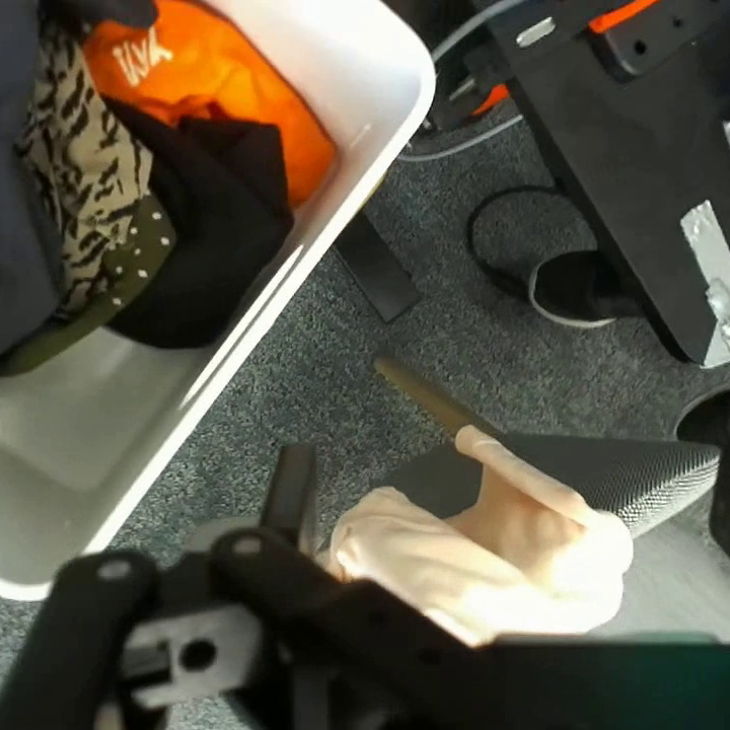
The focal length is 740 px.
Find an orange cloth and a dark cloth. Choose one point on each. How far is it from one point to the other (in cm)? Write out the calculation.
Orange cloth: at (184, 69), depth ≈ 40.9 cm
Dark cloth: at (219, 158), depth ≈ 40.6 cm
Difference across the image ≈ 5.4 cm
Depth difference = 40.9 - 40.6 = 0.3 cm
Distance = sqrt(difference across the image^2 + depth difference^2) = sqrt(5.4^2 + 0.3^2) = 5.4 cm
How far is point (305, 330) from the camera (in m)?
1.119
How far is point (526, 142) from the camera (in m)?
1.183
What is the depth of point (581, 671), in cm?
9.0
